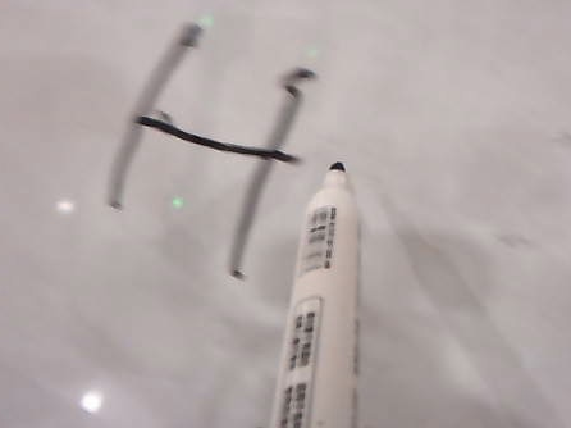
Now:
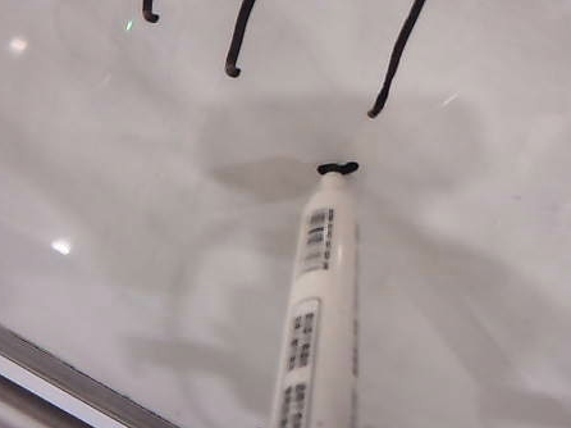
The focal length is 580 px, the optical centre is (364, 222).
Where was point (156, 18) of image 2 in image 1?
[241, 275]
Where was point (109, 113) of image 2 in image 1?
[200, 339]
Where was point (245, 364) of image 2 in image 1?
out of view
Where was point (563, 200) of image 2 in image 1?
[559, 401]
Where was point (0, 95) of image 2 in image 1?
[116, 328]
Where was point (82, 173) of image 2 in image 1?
[174, 384]
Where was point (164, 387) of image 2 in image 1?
out of view
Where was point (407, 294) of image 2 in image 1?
out of view
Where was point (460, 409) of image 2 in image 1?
out of view
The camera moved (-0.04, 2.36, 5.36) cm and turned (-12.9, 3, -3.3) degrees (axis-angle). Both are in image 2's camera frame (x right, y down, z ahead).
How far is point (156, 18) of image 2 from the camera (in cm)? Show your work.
Same point in image 1: (241, 275)
Lens distortion: small
Corrected for the turn = (241, 275) rotated by (12.9, -3, 3.3) degrees = (209, 135)
Shift in y = 135 - 18 = 117 px
Pixels from centre = 135 - 222 = -87 px
Depth = (focal length * move down - pixels from centre * move ahead) / shift = (580 * 2.36 - (-87) * 5.36) / 117 = (1368.8 - (-466.32)) / 117 = 1835.12 / 117 = 15.7 cm
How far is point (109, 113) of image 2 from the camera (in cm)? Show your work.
Same point in image 1: (200, 339)
Lens distortion: small
Corrected for the turn = (200, 339) rotated by (12.9, -3, 3.3) degrees = (167, 197)
Shift in y = 197 - 113 = 84 px
Pixels from centre = 197 - 222 = -25 px
Depth = (focal length * move down - pixels from centre * move ahead) / shift = (580 * 2.36 - (-25) * 5.36) / 84 = (1368.8 - (-134)) / 84 = 1502.8 / 84 = 17.9 cm
